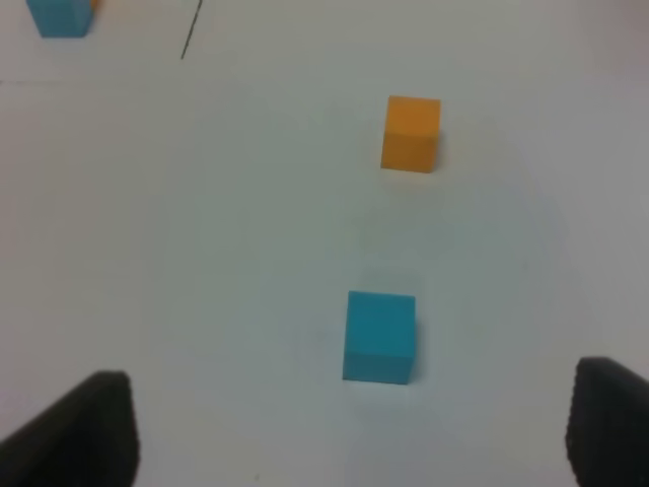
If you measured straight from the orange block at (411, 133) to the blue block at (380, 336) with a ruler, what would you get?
I get 17.3 cm.
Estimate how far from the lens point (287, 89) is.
Roughly 55.6 cm from the viewpoint.
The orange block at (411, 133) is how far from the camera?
The depth is 46.2 cm.
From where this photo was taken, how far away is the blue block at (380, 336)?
Close to 36.1 cm.
